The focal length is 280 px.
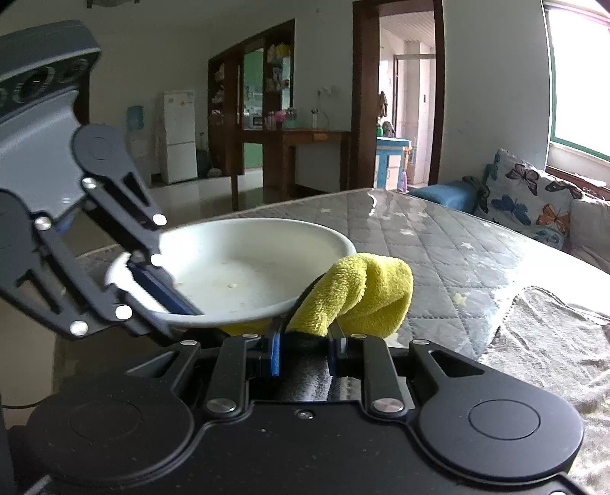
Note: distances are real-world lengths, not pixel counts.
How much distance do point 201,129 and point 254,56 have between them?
54.96 inches

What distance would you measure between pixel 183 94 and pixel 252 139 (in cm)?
194.4

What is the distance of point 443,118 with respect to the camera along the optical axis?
1683 millimetres

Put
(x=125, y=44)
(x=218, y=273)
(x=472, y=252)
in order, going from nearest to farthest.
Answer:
(x=218, y=273)
(x=472, y=252)
(x=125, y=44)

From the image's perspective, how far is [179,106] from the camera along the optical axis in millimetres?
3352

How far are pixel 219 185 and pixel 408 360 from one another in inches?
146.77

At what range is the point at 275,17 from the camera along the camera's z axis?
8.109 ft

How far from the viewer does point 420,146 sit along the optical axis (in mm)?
3657

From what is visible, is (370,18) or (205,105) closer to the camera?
(370,18)

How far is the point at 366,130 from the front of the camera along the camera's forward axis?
7.586ft

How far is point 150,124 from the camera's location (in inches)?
136.61

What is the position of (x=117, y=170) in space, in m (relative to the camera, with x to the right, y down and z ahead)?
(-0.116, -0.051, 0.144)

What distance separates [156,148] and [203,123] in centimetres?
84.0

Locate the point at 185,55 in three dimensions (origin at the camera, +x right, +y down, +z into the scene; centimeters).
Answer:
(-184.6, -304.9, 335.6)

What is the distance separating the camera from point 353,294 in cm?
13.3

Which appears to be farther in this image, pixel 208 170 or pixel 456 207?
pixel 208 170

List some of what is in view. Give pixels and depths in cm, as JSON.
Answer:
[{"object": "yellow cloth", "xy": [362, 293], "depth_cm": 13.7}]

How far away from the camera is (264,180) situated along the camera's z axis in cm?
346.5
